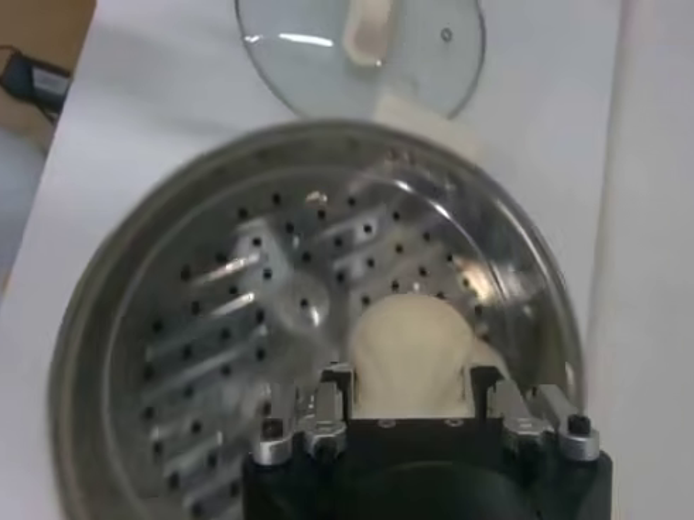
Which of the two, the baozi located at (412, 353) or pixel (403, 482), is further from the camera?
the baozi located at (412, 353)
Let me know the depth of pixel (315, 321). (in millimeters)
approx. 323mm
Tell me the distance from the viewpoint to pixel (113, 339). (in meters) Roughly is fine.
approx. 0.29m
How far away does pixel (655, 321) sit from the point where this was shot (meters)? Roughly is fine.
approx. 0.53m
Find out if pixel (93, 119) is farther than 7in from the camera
yes
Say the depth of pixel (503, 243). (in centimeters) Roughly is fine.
approx. 31cm
